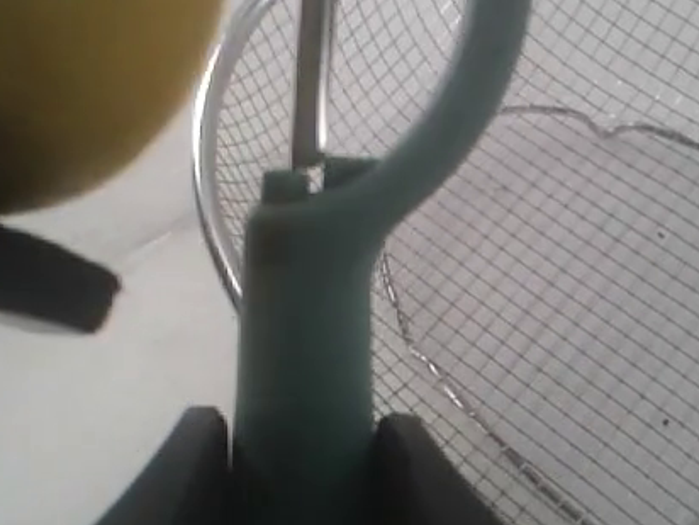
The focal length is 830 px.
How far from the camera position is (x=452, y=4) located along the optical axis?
0.279m

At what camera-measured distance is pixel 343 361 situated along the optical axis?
10.4 centimetres

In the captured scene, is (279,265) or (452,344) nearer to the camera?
(279,265)

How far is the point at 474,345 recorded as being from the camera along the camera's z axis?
256 millimetres

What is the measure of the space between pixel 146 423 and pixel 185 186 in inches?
3.42

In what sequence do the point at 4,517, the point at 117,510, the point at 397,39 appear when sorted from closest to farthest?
1. the point at 117,510
2. the point at 4,517
3. the point at 397,39

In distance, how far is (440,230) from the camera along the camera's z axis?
0.901ft

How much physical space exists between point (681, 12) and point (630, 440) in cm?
13.4

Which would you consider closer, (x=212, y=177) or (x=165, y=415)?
(x=212, y=177)

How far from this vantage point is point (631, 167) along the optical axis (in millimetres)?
282

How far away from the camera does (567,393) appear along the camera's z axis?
24.9cm

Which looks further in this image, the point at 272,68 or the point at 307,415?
the point at 272,68

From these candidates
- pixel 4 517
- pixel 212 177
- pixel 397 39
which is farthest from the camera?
pixel 397 39

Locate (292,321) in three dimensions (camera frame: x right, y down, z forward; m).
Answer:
(-0.007, 0.007, 0.104)

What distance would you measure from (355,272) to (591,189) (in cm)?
19.1

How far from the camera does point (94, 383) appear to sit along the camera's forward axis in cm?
26.3

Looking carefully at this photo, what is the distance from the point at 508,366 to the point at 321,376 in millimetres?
160

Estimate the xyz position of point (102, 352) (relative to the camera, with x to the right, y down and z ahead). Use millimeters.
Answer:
(-80, 29, 268)

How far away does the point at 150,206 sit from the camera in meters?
0.293

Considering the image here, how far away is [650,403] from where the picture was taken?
24.7 centimetres

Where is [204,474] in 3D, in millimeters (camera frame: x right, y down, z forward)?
(-17, 25, 98)

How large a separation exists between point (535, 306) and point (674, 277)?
4.3 cm

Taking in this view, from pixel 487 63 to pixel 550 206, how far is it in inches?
6.41
